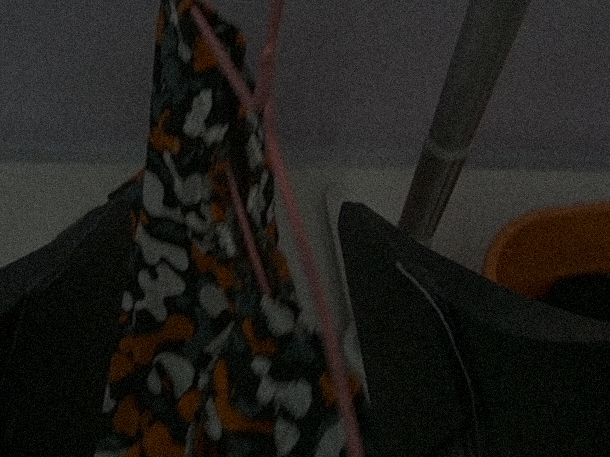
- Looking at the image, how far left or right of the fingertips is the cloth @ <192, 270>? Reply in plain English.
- 46 mm left, roughly.
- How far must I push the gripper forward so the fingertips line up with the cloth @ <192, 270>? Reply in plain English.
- I'd say 157 mm.
